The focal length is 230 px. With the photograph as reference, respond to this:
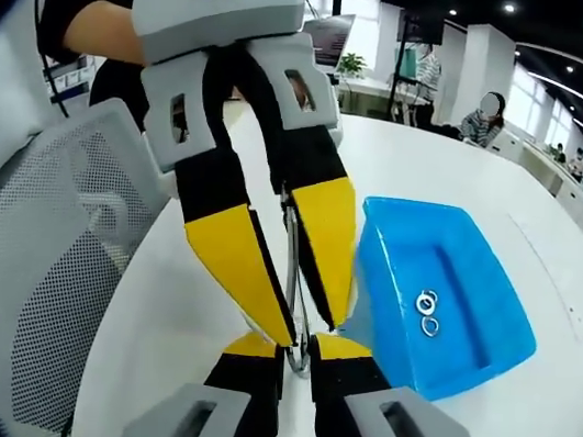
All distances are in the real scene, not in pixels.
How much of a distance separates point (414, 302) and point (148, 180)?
329mm

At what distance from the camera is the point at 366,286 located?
0.185 m

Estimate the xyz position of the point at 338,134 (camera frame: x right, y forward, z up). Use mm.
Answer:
(18, 84, 32)

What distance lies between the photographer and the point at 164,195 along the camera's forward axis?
0.279 m

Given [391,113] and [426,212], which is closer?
[426,212]

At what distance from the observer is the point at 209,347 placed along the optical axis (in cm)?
13.8

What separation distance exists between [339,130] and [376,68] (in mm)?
4504

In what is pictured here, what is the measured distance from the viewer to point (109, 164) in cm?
21.1

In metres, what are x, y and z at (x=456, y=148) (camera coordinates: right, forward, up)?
(0.503, 0.561, 0.222)

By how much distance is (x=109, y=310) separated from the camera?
0.145 m

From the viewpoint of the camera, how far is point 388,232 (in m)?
0.213

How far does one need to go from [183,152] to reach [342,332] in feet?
0.504

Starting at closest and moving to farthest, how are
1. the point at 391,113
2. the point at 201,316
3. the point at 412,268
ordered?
the point at 201,316
the point at 412,268
the point at 391,113

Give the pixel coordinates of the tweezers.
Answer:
(294, 273)

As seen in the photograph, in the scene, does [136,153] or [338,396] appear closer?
[338,396]

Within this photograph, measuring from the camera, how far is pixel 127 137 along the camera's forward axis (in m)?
0.225

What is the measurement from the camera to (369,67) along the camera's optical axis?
11.079 ft

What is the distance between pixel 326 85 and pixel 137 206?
0.894 feet

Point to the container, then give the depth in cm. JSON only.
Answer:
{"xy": [472, 248], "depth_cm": 17.5}
